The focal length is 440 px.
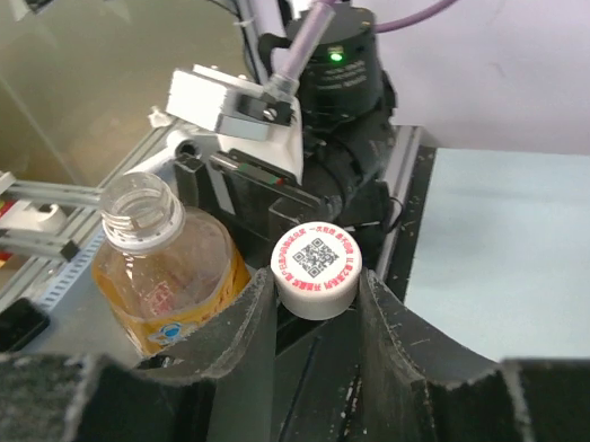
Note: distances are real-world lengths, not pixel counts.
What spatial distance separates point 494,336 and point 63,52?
1.340 metres

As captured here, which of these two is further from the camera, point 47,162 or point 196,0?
point 47,162

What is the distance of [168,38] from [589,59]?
0.872 metres

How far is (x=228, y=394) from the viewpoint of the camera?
6.8 centimetres

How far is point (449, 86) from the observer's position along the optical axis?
0.732 m

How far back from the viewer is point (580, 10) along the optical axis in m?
0.587

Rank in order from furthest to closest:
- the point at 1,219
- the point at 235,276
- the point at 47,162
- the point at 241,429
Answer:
the point at 47,162 → the point at 1,219 → the point at 235,276 → the point at 241,429

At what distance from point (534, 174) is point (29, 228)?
2.866ft

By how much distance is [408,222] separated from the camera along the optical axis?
0.654m

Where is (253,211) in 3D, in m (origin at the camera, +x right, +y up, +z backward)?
(-0.025, 0.006, -0.272)

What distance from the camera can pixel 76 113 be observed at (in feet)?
4.751

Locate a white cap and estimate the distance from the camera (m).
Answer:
[319, 270], 0.136 m

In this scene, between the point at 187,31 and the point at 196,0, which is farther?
the point at 187,31

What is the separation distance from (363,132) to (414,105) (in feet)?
1.728

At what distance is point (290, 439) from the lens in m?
0.462

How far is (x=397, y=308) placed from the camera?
0.102 meters

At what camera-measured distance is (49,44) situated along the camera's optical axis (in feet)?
4.267

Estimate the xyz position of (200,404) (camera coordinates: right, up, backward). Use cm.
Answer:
(-1.2, -2.2, -5.4)
